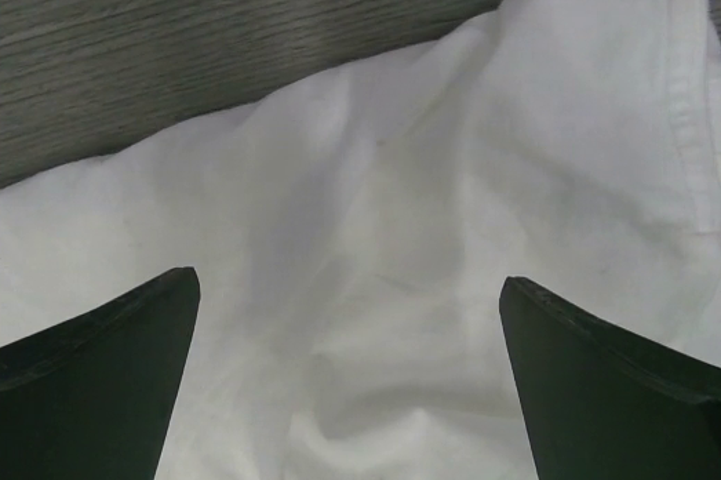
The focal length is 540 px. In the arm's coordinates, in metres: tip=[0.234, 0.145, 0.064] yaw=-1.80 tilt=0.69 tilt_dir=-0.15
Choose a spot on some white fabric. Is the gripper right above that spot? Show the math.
White fabric: pixel (564, 144)
Spot straight below the gripper: (357, 249)
Gap right in the picture ≈ 0.068 m
Gap up in the picture ≈ 0.039 m
Picture right, in the arm's axes = (cos(yaw), sin(yaw)) = (cos(-1.80), sin(-1.80)) = (-0.227, -0.974)
Picture up, in the arm's axes = (-sin(yaw), cos(yaw)) = (0.974, -0.227)
Move = gap right · picture right + gap up · picture up = 0.068 · (-0.227, -0.974) + 0.039 · (0.974, -0.227) = (0.023, -0.075) m
New position = tip + move = (0.234, 0.145) + (0.023, -0.075) = (0.257, 0.070) m
Distance to move = √(0.023² + (-0.075)²) = 0.078 m
Lined up (within 0.02 m)? 0.078 ≥ 0.02, so no
